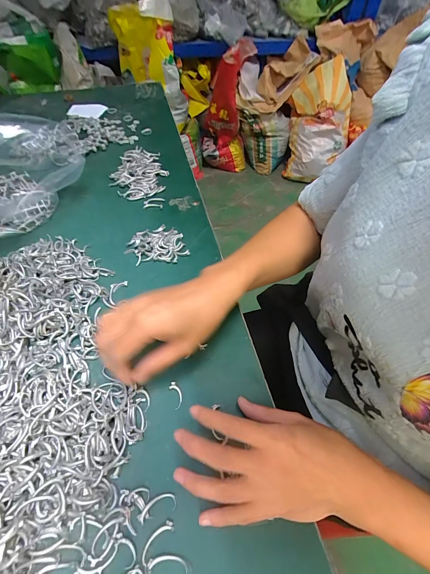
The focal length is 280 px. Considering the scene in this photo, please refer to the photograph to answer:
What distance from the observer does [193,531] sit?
22.4 centimetres

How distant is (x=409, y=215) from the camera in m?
0.198

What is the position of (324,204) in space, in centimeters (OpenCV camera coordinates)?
(12.3, -9.2, 32.0)

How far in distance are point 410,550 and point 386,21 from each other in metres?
2.392

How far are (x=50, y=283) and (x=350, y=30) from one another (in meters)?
2.095

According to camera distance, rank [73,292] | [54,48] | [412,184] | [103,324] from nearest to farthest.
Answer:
[412,184]
[103,324]
[73,292]
[54,48]

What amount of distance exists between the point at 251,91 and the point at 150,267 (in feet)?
5.764

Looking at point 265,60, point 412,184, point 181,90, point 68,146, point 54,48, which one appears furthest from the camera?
point 265,60

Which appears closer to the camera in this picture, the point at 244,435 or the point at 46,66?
the point at 244,435

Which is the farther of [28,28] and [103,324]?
[28,28]

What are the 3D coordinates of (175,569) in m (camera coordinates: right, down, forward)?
(-0.030, 0.210, 0.211)

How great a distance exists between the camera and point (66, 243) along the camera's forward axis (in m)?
0.389

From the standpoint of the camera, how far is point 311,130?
1.630 metres

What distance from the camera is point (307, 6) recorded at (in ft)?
5.045

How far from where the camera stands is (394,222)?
0.208 m

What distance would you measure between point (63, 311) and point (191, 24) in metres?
1.747

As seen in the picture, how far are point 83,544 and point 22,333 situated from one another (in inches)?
7.75

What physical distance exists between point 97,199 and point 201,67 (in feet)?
5.289

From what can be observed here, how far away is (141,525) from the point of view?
22.4cm

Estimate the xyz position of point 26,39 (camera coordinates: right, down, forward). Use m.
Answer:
(-0.730, -0.958, 1.100)

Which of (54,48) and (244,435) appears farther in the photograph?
(54,48)

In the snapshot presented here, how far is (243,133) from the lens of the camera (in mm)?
1721

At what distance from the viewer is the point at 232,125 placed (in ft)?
5.281
